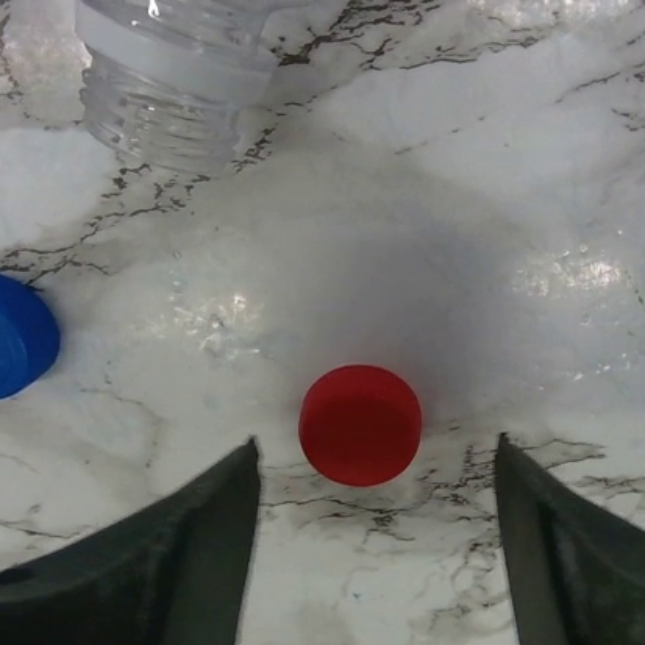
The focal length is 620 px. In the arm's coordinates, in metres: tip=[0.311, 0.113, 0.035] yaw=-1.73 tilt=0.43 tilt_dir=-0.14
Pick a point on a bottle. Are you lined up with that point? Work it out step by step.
Bottle: pixel (177, 66)
Going straight down, the gripper lands at: (378, 442)
Error right in the picture ≈ -0.027 m
Error up in the picture ≈ 0.085 m
Picture right, in the arm's axes = (cos(yaw), sin(yaw)) = (cos(-1.73), sin(-1.73)) = (-0.159, -0.987)
Picture up, in the arm's axes = (-sin(yaw), cos(yaw)) = (0.987, -0.159)
Move = error right × picture right + error up × picture up = -0.027 × (-0.159, -0.987) + 0.085 × (0.987, -0.159) = (0.088, 0.013) m
New position = tip + move = (0.311, 0.113) + (0.088, 0.013) = (0.399, 0.126) m
Length of the move = √(0.088² + 0.013²) = 0.089 m
Lined up (within 0.02 m)? 0.089 ≥ 0.02, so no
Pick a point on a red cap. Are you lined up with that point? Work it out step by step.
Red cap: pixel (361, 414)
Going straight down, the gripper lands at: (378, 442)
Error right in the picture ≈ -0.003 m
Error up in the picture ≈ 0.009 m
Picture right, in the arm's axes = (cos(yaw), sin(yaw)) = (cos(-1.73), sin(-1.73)) = (-0.159, -0.987)
Picture up, in the arm's axes = (-sin(yaw), cos(yaw)) = (0.987, -0.159)
Move = error right × picture right + error up × picture up = -0.003 × (-0.159, -0.987) + 0.009 × (0.987, -0.159) = (0.009, 0.002) m
New position = tip + move = (0.311, 0.113) + (0.009, 0.002) = (0.320, 0.115) m
Length of the move = √(0.009² + 0.002²) = 0.009 m
Lined up (within 0.02 m)? 0.009 < 0.02, so yes
